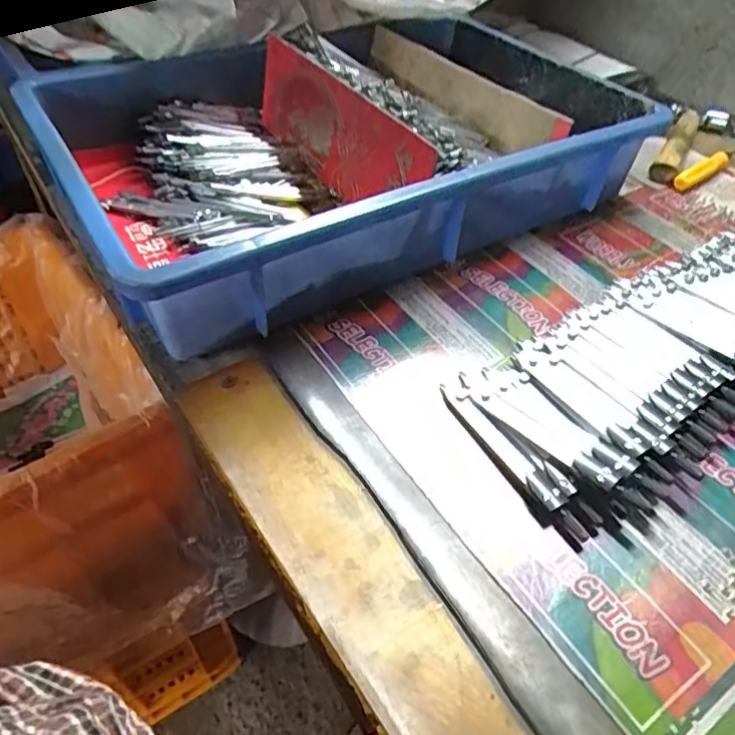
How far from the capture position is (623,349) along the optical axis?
0.36 meters

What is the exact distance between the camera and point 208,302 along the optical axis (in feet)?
1.04

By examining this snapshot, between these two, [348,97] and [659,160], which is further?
[659,160]

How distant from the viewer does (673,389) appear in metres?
0.33

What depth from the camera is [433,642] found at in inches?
9.81

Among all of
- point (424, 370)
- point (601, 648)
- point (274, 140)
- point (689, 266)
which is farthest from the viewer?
point (274, 140)

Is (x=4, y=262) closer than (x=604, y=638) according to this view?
No

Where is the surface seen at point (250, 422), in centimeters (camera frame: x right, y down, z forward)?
(-6.5, 3.0, 32.3)

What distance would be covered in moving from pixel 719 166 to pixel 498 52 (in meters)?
0.23

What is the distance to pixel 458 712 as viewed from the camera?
230 millimetres

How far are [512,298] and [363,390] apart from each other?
0.453 ft

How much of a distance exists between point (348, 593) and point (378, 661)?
32 mm

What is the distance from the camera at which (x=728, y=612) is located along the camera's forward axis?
0.26 meters

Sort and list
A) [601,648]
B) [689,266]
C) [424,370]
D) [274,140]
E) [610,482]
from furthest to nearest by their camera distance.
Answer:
[274,140] → [689,266] → [424,370] → [610,482] → [601,648]

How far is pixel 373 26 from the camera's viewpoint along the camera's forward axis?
0.55 metres

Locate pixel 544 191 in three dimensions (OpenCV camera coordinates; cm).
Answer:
(13.1, -13.0, 43.0)

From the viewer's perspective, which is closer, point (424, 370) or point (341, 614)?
point (341, 614)

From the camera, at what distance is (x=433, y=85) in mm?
500

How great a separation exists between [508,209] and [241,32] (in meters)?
0.26

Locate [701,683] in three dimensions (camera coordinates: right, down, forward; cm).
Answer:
(14.0, 13.2, 24.2)

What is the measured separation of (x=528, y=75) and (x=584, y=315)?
0.27 m

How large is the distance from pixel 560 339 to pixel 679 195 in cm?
25.3

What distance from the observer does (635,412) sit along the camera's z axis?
1.043 ft
